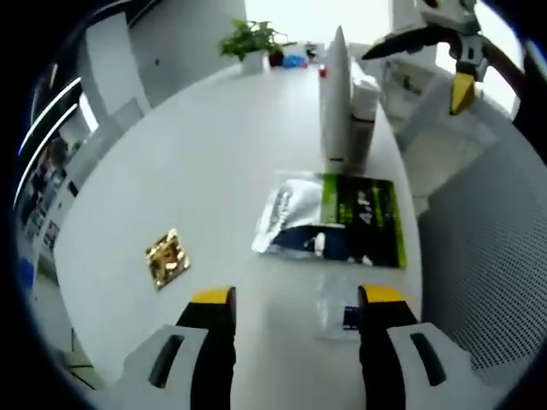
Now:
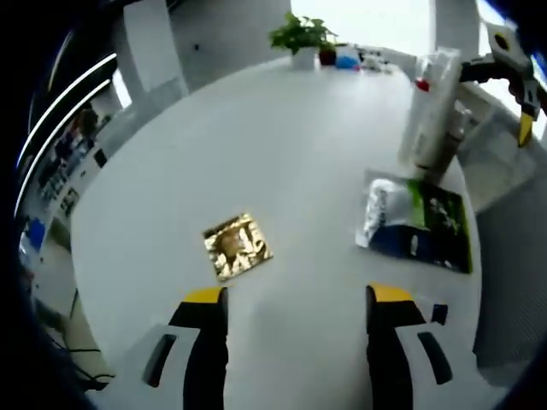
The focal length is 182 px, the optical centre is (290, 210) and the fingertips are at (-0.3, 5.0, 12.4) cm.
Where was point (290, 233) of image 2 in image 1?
[203, 244]
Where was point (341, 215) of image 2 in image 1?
[245, 223]
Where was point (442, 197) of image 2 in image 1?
[363, 187]
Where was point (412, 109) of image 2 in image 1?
[320, 100]
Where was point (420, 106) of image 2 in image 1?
[322, 94]
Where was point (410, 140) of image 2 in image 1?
[322, 133]
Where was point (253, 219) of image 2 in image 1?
[177, 234]
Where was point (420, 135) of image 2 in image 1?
[323, 126]
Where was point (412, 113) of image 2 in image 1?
[320, 104]
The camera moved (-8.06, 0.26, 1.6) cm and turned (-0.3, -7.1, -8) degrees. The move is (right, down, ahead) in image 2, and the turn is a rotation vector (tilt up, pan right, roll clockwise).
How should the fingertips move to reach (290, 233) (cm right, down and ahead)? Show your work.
Same point in image 1: (203, 244)
Lens distortion: too large to triangulate
Estimated depth ≈ 18.3 cm
Right of the camera = (x − centre x) × depth / focal length = (290 − 290) × 18.3 / 182 = 0.0 cm
Down from the camera = (y − centre y) × depth / focal length = (233 − 210) × 18.3 / 182 = 2.3 cm
Offset = (right, down, depth) − fingertips = (0.0, 2.3, 18.3) − (-0.3, 5.0, 12.4) = (0.3, -2.7, 5.9) cm
Between the fingers? no
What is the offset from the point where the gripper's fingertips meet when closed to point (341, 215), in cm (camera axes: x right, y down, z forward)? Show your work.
Same point in image 1: (245, 223)
Lens distortion: small
Without the rotation = (245, 223) rotated by (0.3, 7.1, 8) degrees = (267, 217)
Parallax in x = 267 − 341 = -74 px
Pixels from centre = 267 − 290 = -23 px
Depth = (focal length × move right − pixels from centre × move ahead) / parallax = (182 × (-8.06) − (-23) × 1.6) / (-74) = (-1466.92 − (-36.8)) / (-74) = -1430.12 / (-74) = 19.3 cm
Right of the camera ≈ 5.6 cm
Down from the camera ≈ 0.6 cm
Offset = (right, down, depth) − fingertips = (5.6, 0.6, 19.3) − (-0.3, 5.0, 12.4) = (5.9, -4.4, 6.9) cm
Between the fingers? no
